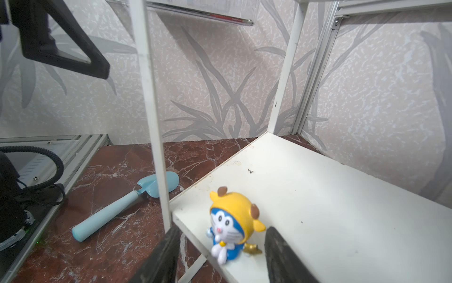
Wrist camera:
**A robot computes the horizontal offset from the teal shovel at (82, 231) to the yellow-headed figurine at (234, 214) in image pixels, with x increasing rightward. Is that offset positive or negative?
[a] positive [b] negative**
a

**Tapping the teal shovel at (82, 231) on its right edge sends it which way, away from the centre or toward the centre of the image?
[a] away from the centre [b] toward the centre**
a

